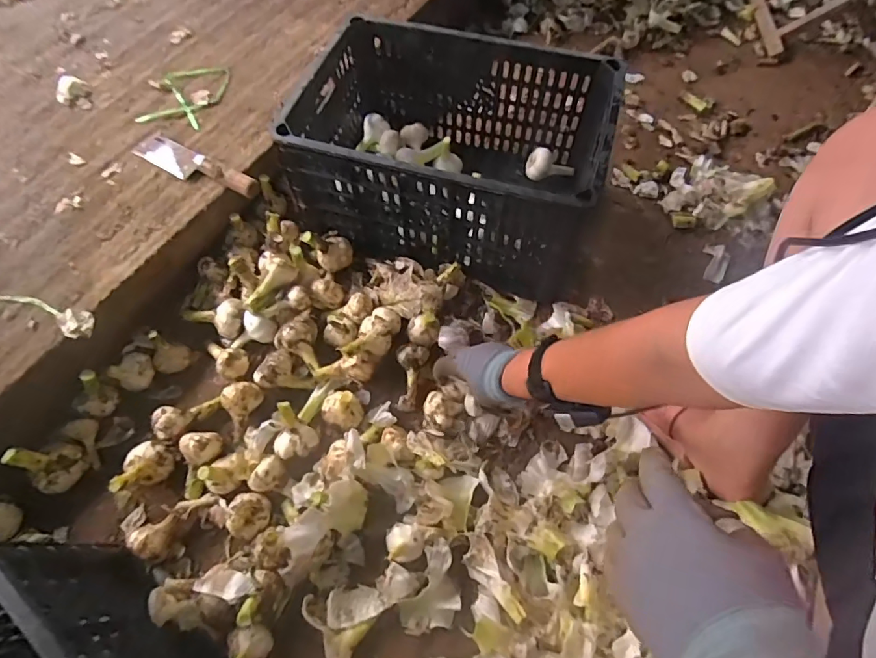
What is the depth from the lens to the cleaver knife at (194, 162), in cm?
74.1
